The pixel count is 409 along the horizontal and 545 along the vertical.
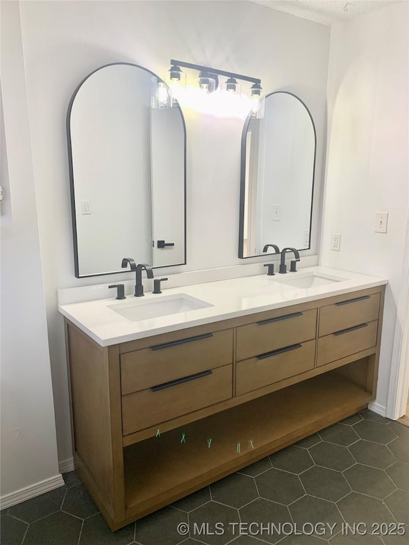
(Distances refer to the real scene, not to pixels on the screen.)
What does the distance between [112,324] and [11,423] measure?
663 millimetres

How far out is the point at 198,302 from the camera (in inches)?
81.0

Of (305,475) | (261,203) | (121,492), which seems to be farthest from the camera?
(261,203)

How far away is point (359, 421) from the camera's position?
254cm

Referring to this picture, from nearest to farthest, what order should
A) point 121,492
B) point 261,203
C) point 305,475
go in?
point 121,492 → point 305,475 → point 261,203

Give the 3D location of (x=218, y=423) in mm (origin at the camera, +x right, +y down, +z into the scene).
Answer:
(75, 824, 2305)

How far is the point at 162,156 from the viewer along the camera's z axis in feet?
7.00

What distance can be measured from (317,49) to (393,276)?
1.47 meters

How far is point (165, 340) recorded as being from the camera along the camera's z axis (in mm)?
1694

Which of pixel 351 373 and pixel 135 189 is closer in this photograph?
pixel 135 189

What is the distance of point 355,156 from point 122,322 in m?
1.80

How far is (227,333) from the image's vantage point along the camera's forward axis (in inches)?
73.6

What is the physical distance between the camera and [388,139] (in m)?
2.41

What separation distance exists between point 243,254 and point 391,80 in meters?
1.27

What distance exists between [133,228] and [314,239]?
4.45 feet

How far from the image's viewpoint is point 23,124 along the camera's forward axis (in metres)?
1.67

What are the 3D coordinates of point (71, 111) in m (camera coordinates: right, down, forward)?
(-0.58, -0.71, 1.85)

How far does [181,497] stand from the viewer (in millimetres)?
1880

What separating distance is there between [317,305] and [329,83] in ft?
4.86

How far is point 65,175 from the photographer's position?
74.9 inches

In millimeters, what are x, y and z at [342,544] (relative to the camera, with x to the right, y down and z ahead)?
(552, 1088, 1688)

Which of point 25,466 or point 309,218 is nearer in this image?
point 25,466

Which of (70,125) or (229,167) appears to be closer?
(70,125)
